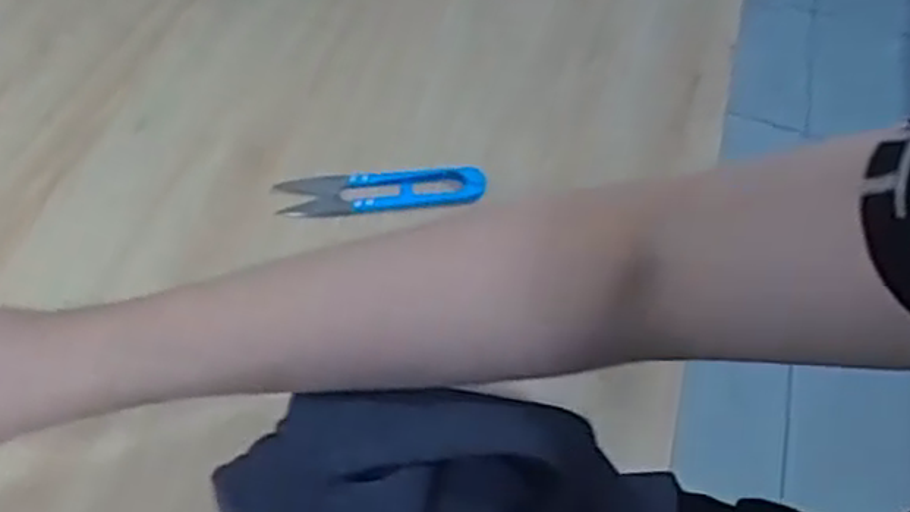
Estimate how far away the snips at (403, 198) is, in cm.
55.5
